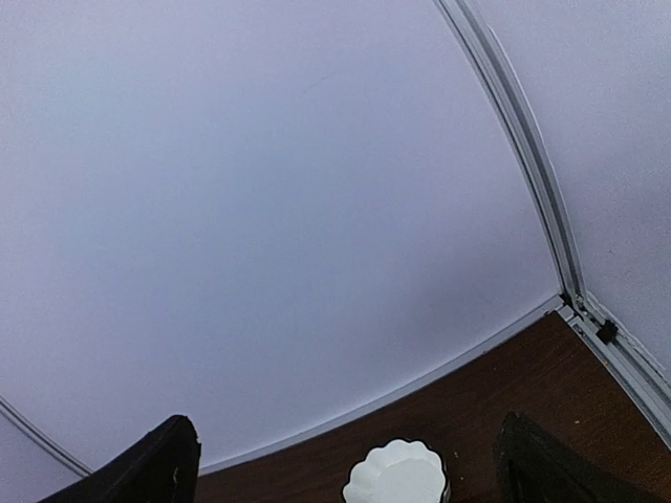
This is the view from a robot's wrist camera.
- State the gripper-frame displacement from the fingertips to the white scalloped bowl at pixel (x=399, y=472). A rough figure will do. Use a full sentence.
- Relative to the jaws and in their own frame, the white scalloped bowl is 7cm right, 34cm down and 18cm forward.
